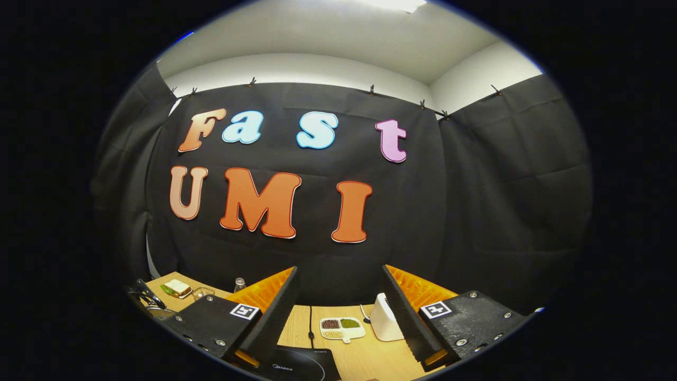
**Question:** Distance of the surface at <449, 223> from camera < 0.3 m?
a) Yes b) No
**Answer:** b

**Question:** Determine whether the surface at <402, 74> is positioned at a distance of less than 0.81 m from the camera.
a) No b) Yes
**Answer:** a

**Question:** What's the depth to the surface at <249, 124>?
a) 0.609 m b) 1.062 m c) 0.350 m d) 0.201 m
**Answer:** a

